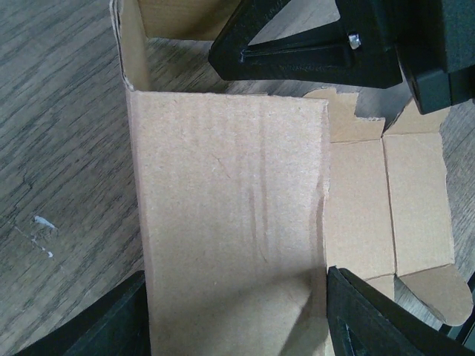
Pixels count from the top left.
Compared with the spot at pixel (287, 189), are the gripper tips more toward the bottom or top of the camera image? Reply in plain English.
The gripper tips are nearer the bottom of the camera image than the spot at pixel (287, 189).

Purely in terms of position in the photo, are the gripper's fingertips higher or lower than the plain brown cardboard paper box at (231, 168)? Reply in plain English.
The gripper's fingertips are lower in the photo.

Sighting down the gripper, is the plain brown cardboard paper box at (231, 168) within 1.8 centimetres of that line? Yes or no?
No.

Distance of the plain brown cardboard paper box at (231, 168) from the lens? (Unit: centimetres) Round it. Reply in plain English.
Around 8 centimetres.

